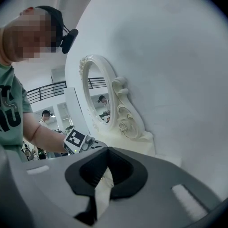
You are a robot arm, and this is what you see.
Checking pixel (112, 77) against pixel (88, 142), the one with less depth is pixel (88, 142).
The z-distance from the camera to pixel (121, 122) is 0.351 m.
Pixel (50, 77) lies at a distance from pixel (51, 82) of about 0.446 m.
